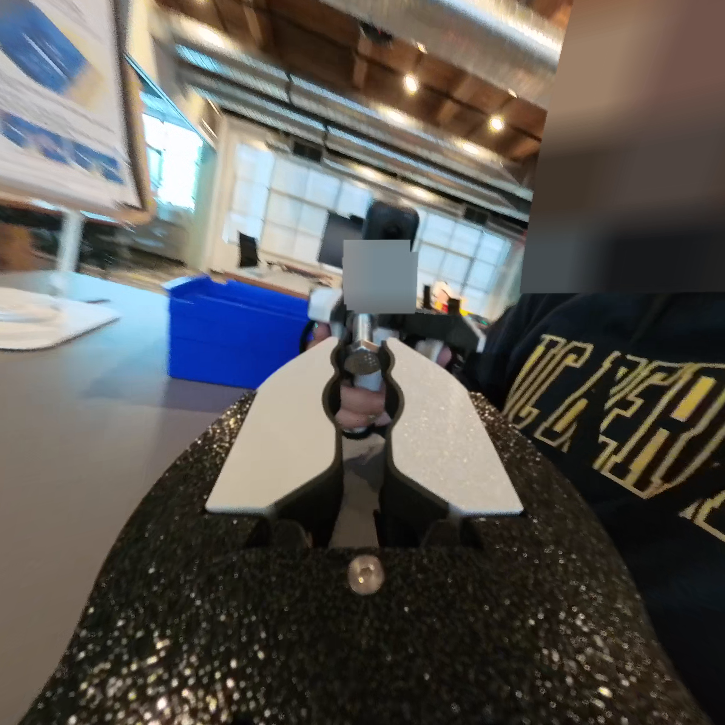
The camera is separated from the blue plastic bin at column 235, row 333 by 13.7 in.
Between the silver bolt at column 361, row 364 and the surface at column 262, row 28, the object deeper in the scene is the surface at column 262, row 28.
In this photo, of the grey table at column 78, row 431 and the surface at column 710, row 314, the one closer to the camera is the surface at column 710, row 314.
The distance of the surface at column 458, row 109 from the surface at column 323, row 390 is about 197.1 in.
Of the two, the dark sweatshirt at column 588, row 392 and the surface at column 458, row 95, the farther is the surface at column 458, row 95.
